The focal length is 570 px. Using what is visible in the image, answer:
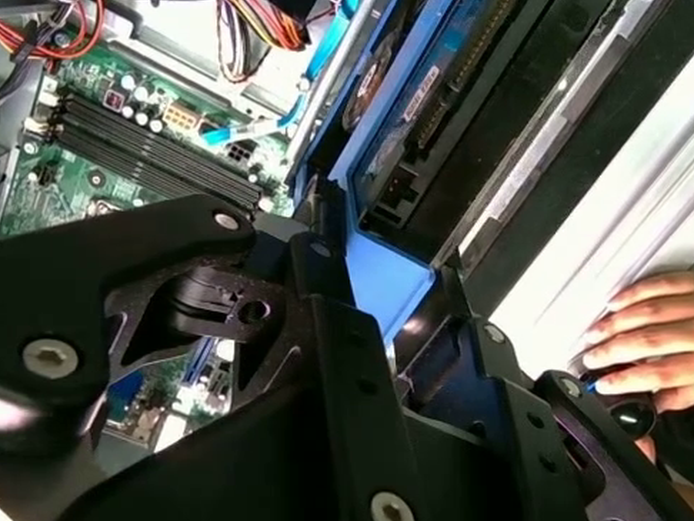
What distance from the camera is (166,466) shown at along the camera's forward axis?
64 mm

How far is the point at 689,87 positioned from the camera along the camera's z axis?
364 millimetres

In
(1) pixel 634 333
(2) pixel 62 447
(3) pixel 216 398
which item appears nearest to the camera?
(2) pixel 62 447

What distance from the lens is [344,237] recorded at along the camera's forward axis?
141mm

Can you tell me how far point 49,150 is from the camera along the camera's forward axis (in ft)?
1.193

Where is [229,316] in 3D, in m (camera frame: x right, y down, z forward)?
(-0.022, 0.011, 0.107)

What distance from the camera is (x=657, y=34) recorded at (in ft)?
0.612

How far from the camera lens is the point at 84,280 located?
0.078 m

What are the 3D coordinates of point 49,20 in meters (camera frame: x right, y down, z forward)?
(-0.165, -0.133, 0.314)

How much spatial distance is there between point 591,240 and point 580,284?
37 mm

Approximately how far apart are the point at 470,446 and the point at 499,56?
0.301 feet

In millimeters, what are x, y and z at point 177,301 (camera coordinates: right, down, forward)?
(-30, 7, 101)

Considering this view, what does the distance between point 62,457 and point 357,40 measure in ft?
0.589

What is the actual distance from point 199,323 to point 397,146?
0.072 m

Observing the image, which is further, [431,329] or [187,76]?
[187,76]

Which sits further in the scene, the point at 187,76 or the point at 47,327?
the point at 187,76

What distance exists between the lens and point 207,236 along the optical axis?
0.100 meters

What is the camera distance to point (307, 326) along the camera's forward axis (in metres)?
0.092

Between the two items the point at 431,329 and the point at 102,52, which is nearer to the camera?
the point at 431,329

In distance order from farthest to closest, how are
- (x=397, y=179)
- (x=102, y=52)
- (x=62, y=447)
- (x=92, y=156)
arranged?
(x=92, y=156)
(x=102, y=52)
(x=397, y=179)
(x=62, y=447)

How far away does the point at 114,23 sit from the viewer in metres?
0.334

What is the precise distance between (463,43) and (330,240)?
5.8cm

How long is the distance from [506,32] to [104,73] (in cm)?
28.5
